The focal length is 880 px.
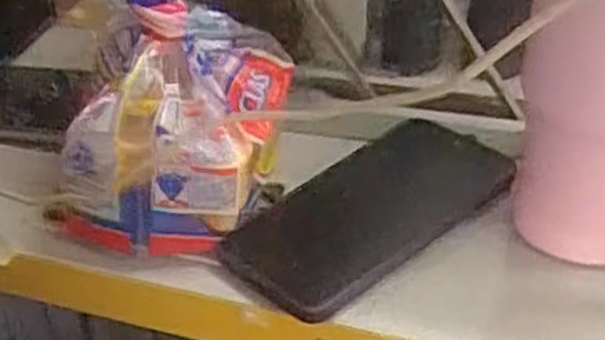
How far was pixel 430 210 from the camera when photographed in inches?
19.09

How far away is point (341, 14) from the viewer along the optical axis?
0.62 metres

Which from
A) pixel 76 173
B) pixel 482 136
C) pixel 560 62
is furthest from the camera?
pixel 482 136

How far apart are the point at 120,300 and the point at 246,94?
0.13 meters

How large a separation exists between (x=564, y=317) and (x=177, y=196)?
0.20 meters

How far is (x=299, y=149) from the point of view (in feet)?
1.80

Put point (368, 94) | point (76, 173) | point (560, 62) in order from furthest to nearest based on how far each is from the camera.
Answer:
point (368, 94), point (76, 173), point (560, 62)

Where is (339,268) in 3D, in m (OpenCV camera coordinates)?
(0.018, 0.050, 0.450)

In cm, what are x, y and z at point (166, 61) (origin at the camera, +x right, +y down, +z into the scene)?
(-7.1, -5.6, 45.7)

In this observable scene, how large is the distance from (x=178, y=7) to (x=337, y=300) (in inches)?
6.82

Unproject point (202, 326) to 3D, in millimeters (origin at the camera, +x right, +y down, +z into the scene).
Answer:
(-54, 85, 471)

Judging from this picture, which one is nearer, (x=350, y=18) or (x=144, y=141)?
(x=144, y=141)

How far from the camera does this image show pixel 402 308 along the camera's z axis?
44.8 cm

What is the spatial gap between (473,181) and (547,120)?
0.08m

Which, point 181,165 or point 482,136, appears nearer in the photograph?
point 181,165

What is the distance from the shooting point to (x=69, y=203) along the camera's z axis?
1.553 ft

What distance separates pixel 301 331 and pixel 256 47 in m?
0.16

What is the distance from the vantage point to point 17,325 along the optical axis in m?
0.81

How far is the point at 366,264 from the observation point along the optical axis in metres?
0.45

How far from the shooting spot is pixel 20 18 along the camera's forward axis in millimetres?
1081

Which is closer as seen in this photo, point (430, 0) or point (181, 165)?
point (181, 165)

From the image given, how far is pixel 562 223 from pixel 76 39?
389mm

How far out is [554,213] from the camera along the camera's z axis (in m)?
0.46
